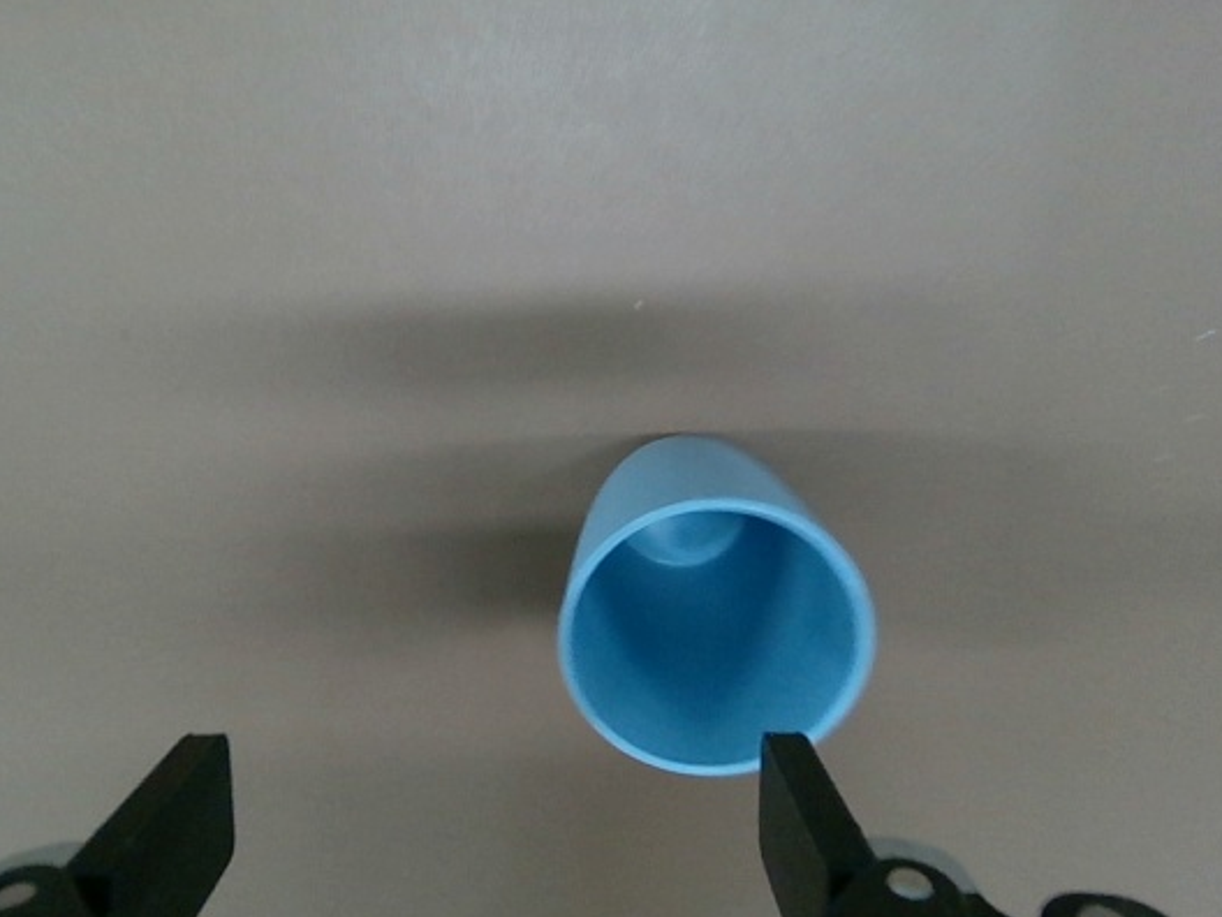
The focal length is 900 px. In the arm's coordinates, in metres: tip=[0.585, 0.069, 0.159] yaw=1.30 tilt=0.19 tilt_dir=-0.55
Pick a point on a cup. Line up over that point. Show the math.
Cup: pixel (718, 635)
Going straight down, the gripper lands at: (551, 459)
Offset right in the image ≈ 0.058 m
Offset up in the image ≈ -0.052 m
Image right, in the arm's axes = (cos(yaw), sin(yaw)) = (cos(1.30), sin(1.30)) = (0.267, 0.964)
Image up, in the arm's axes = (-sin(yaw), cos(yaw)) = (-0.964, 0.267)
Move = offset right * image right + offset up * image up = 0.058 * (0.267, 0.964) + (-0.052) * (-0.964, 0.267) = (0.066, 0.042) m
Target = tip + move = (0.585, 0.069) + (0.066, 0.042) = (0.651, 0.111) m
Length of the move = sqrt(0.066^2 + 0.042^2) = 0.078 m
Lined up before the move (within 0.02 m)? 0.078 >= 0.02, so no
